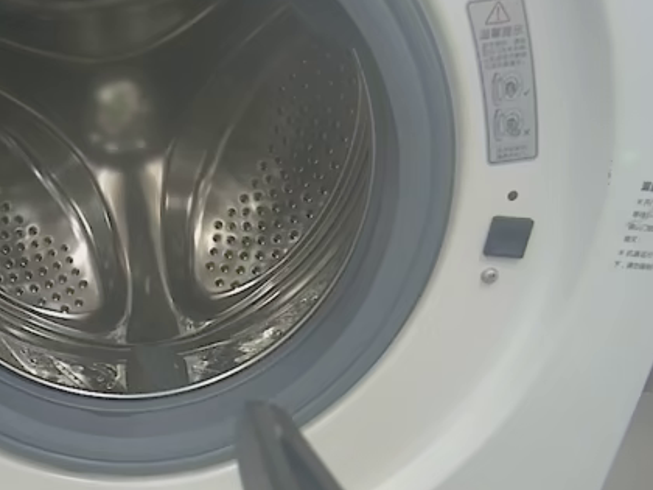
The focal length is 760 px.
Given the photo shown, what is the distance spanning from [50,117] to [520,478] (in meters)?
0.483

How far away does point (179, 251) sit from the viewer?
75.1cm

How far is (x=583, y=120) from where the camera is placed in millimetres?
429

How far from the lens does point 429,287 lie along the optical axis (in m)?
0.451

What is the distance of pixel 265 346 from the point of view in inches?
19.19

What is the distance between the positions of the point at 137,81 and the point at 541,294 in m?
0.411

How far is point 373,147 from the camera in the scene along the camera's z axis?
1.409ft

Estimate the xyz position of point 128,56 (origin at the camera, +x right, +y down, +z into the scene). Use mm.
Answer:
(-173, -169, 686)

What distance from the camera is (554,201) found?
446 millimetres

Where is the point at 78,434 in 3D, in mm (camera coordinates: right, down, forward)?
(-141, 112, 425)

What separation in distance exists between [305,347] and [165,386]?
90 mm

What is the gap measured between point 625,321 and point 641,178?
0.077 metres

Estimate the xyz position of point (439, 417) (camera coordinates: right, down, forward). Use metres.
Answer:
(0.064, 0.102, 0.471)

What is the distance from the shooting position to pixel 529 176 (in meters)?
0.442

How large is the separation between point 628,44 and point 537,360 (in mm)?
162

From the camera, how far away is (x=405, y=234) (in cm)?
43.2

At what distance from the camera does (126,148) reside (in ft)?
2.349

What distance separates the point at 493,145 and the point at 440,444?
17.0cm
